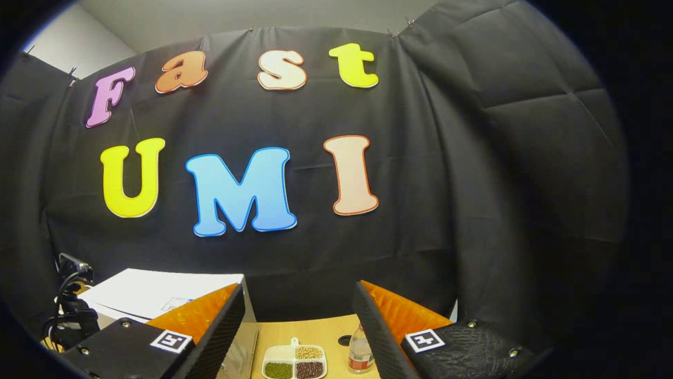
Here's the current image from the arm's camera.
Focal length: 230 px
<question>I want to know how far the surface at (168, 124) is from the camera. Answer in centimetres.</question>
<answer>Roughly 57.1 centimetres</answer>
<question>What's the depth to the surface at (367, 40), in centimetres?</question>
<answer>Roughly 79.1 centimetres</answer>
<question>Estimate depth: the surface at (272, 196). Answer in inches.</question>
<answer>Roughly 26.6 inches</answer>
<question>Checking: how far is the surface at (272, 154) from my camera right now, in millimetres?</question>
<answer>Roughly 682 millimetres</answer>
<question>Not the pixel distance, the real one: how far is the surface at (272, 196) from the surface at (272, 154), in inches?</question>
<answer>Roughly 6.0 inches</answer>
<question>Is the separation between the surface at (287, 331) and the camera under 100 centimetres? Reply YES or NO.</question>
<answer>YES</answer>
